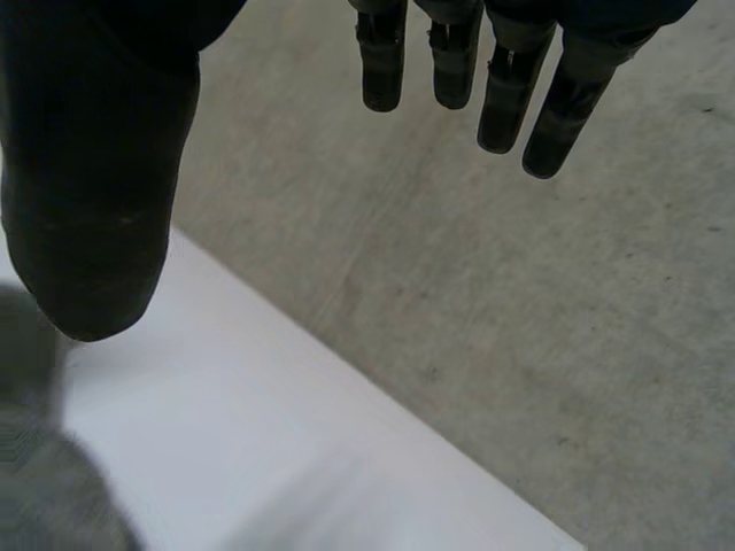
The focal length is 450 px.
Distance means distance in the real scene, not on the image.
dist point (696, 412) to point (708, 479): 8.5 cm
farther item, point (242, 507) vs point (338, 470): point (338, 470)
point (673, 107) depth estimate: 56.5 cm
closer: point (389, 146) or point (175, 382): point (175, 382)
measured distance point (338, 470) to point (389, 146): 47.2 cm
